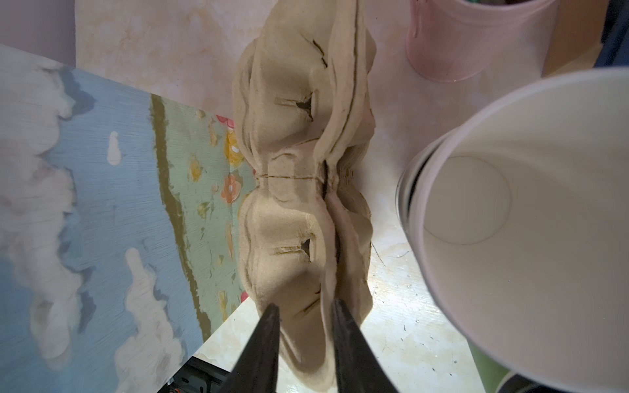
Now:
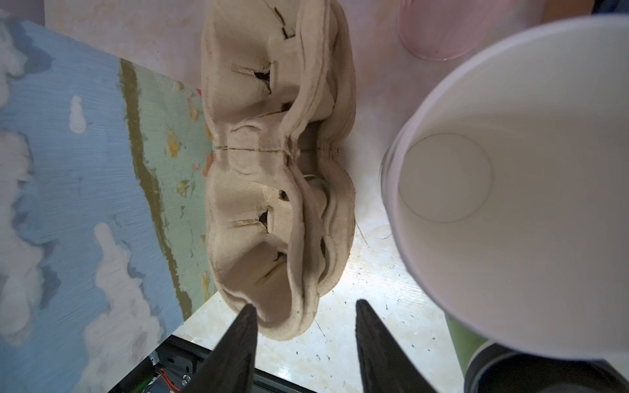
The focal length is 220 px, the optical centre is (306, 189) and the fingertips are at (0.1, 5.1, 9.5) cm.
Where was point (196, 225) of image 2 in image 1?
[215, 245]
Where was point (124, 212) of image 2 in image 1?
[151, 236]
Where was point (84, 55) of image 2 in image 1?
[121, 94]
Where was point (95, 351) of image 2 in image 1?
[124, 375]
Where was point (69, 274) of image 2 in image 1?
[103, 299]
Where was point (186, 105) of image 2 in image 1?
[207, 131]
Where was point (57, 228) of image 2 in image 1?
[94, 255]
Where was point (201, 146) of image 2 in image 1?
[220, 169]
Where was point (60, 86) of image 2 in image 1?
[101, 124]
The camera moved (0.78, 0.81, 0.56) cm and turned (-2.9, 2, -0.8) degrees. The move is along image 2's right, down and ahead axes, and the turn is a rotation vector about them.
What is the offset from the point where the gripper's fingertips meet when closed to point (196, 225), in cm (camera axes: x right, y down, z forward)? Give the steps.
Same point in image 1: (215, 245)
Lens distortion: small
Without the rotation = (215, 245) rotated by (2.9, -2, 0.8) degrees = (206, 233)
Disparity in x = 206 - 196 = 10 px
Pixels from centre = 206 - 306 = -100 px
Depth = (focal length · move right - pixels from centre · move ahead) / disparity = (220 · 0.78 - (-100) · 0.56) / 10 = (171.6 - (-56)) / 10 = 227.6 / 10 = 22.8 cm
Right of the camera ≈ -11.4 cm
Down from the camera ≈ 3.5 cm
From the fingertips = (right, down, depth) - fingertips = (-11.4, 3.5, 22.8) - (0.1, 5.1, 9.5) = (-11.5, -1.6, 13.3) cm
Between the fingers? no
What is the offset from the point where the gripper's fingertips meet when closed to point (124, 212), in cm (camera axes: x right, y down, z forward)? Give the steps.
Same point in image 1: (151, 236)
Lens distortion: small
Without the rotation = (151, 236) rotated by (2.9, -2, 0.8) degrees = (140, 223)
Disparity in x = 140 - 124 = 16 px
Pixels from centre = 140 - 306 = -166 px
Depth = (focal length · move right - pixels from centre · move ahead) / disparity = (220 · 0.78 - (-166) · 0.56) / 16 = (171.6 - (-92.96)) / 16 = 264.56 / 16 = 16.5 cm
Right of the camera = (x - centre x) · depth / focal length = (124 - 306) · 16.5 / 220 = -13.7 cm
Down from the camera = (y - centre y) · depth / focal length = (212 - 189) · 16.5 / 220 = 1.7 cm
From the fingertips = (right, down, depth) - fingertips = (-13.7, 1.7, 16.5) - (0.1, 5.1, 9.5) = (-13.8, -3.4, 7.0) cm
Between the fingers? no
